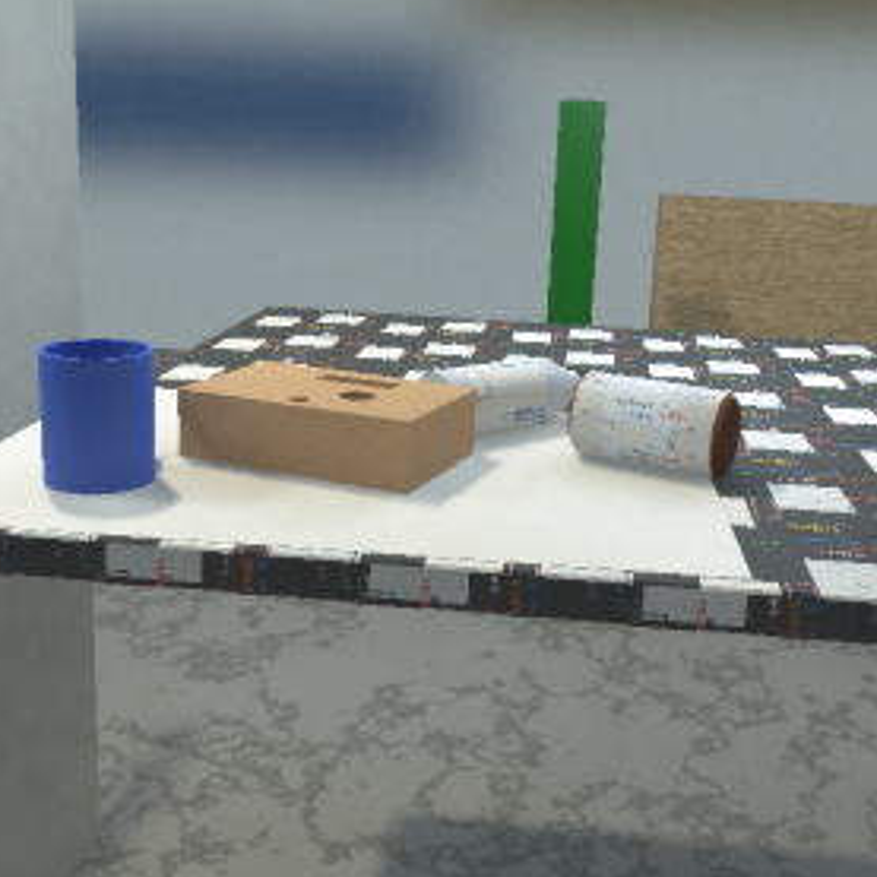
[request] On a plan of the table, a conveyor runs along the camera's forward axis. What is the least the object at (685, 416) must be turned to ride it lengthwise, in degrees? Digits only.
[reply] 60
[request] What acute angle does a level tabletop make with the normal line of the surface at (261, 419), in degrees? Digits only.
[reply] 1
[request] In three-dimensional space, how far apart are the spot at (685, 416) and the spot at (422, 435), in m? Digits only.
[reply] 0.199
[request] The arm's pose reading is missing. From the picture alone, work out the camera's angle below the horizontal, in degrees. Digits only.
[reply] 15
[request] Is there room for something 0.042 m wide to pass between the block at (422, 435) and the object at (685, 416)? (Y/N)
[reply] Y.
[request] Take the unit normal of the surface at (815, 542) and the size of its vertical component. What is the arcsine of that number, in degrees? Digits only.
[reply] 90
